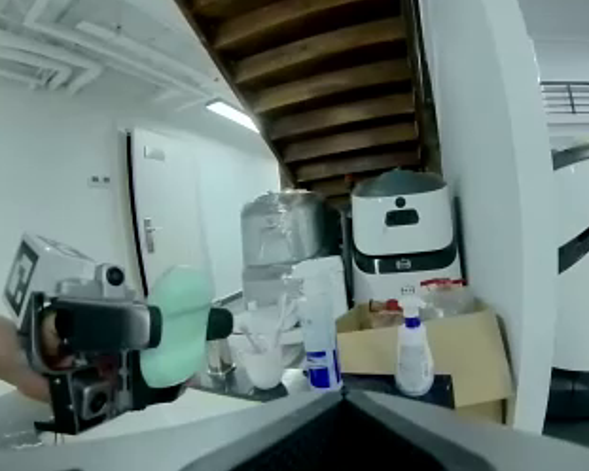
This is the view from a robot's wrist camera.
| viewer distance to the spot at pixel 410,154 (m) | 2.302 |
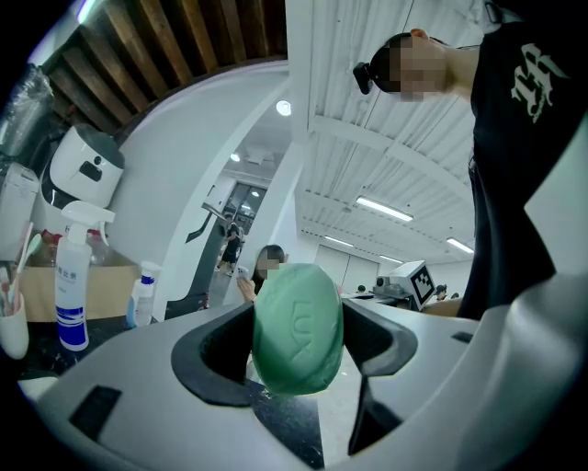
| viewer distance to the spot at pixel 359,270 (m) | 4.665 |
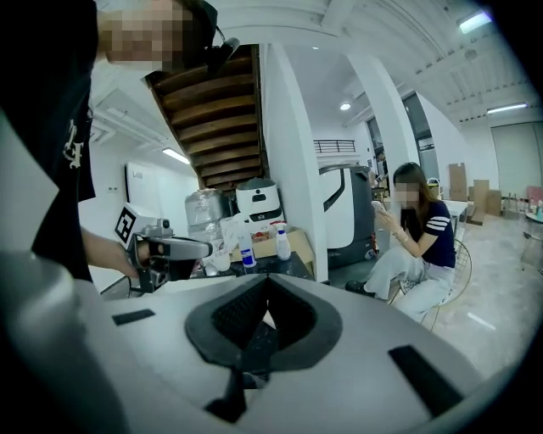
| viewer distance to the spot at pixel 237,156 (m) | 2.055 |
